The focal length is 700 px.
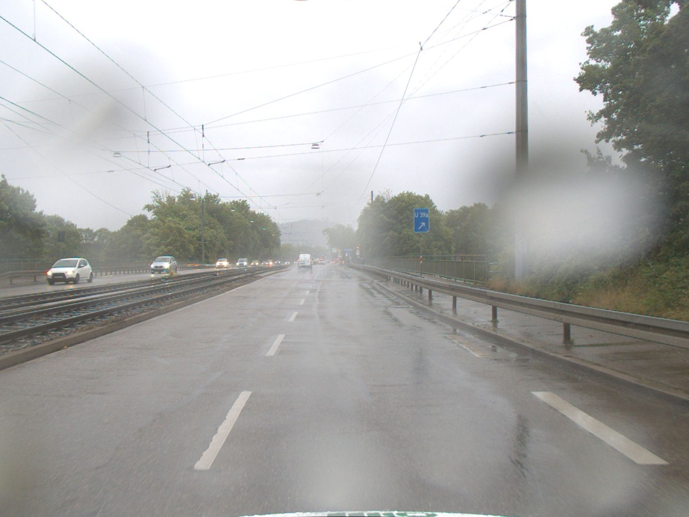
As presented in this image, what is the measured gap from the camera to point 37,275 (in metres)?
45.5

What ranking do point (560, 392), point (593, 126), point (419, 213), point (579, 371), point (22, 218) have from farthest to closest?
point (22, 218)
point (419, 213)
point (593, 126)
point (579, 371)
point (560, 392)

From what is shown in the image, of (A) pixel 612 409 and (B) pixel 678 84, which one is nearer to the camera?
(A) pixel 612 409

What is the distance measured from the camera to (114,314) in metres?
17.0

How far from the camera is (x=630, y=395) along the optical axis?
310 inches

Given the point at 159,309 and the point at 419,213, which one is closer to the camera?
the point at 159,309

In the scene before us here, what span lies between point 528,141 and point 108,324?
18297mm

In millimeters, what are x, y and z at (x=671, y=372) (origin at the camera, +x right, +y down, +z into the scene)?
(4119, 1369, 8763)

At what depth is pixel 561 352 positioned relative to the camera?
1091 cm

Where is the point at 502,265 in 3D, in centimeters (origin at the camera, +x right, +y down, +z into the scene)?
(636, 27, 2795)

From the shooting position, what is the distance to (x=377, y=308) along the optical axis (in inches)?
1094

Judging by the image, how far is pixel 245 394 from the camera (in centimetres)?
763

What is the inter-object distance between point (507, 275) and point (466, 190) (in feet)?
11.8

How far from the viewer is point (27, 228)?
5458cm

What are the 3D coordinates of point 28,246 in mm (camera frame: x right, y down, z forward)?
(-25146, -944, 55409)

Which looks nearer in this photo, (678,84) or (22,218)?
(678,84)

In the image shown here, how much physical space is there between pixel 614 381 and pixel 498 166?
748 inches

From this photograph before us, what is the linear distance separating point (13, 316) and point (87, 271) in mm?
29767

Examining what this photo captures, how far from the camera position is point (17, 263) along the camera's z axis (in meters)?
55.4

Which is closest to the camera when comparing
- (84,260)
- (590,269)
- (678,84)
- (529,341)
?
(529,341)

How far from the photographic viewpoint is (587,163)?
83.9ft

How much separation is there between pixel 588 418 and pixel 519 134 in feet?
69.6

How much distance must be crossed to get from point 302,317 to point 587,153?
13.3 meters
